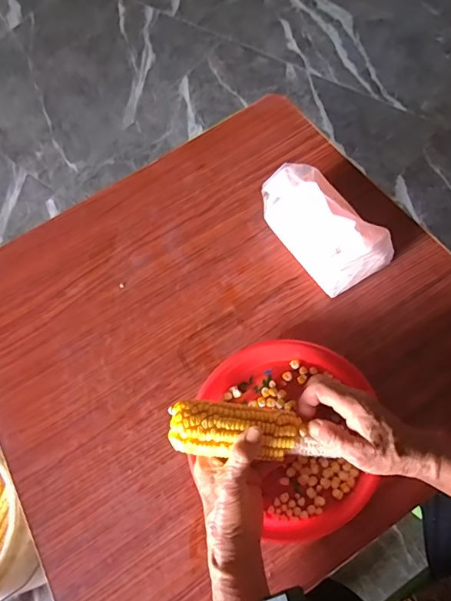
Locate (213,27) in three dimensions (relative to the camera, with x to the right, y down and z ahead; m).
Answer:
(-0.039, -1.035, 1.713)

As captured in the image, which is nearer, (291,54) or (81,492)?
(81,492)

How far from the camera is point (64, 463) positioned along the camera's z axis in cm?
50.5

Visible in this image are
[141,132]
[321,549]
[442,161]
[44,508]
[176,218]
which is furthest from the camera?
[141,132]

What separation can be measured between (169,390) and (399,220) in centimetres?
37.4

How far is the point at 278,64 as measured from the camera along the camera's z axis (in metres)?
1.553

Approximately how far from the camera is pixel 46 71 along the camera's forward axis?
1.688 meters

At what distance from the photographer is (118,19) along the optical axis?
1760mm

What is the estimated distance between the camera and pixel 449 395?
45.6 cm

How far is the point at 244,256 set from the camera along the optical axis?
0.597 metres

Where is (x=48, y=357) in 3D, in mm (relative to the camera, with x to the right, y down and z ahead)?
(-224, 74, 572)

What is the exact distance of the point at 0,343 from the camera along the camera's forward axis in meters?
0.590

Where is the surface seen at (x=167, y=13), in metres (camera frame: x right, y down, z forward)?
(-0.226, -1.135, 1.803)

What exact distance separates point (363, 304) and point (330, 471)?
20.2 cm

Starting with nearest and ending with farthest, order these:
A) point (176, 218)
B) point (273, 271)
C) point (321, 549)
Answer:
point (321, 549)
point (273, 271)
point (176, 218)

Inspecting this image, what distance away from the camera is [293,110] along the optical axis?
2.287 feet

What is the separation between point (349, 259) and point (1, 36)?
6.563 ft

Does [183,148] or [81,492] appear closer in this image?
[81,492]

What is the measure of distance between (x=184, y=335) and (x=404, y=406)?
0.277 m

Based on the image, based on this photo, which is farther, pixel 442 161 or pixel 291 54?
pixel 291 54

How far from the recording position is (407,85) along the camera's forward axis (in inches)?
57.64

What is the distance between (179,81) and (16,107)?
574mm

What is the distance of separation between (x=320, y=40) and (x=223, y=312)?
4.769ft
